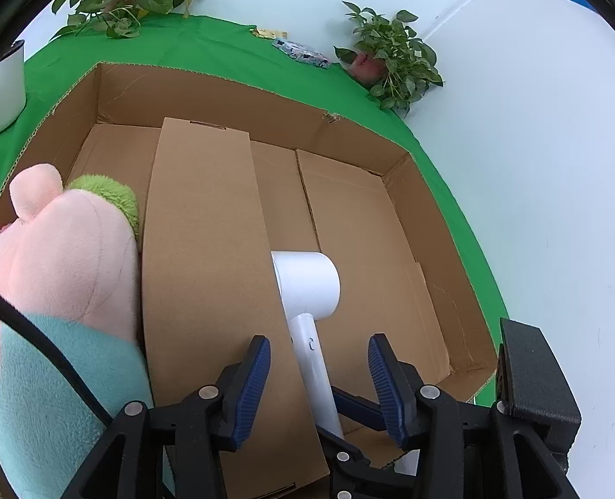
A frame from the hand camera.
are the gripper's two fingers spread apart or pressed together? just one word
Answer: apart
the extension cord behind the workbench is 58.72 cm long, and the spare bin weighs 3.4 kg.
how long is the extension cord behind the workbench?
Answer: 58.72 cm long
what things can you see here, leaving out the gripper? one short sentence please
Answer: there's an open cardboard box with a divider, a plush toy, a white hair dryer-like object, a green cloth, leafy plants and a small silvery packet.
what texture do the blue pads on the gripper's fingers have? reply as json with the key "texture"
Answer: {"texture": "ridged"}
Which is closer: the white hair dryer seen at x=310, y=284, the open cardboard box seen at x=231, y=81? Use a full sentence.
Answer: Looking at the white hair dryer seen at x=310, y=284 and the open cardboard box seen at x=231, y=81, what sits nearer the lens is the white hair dryer.
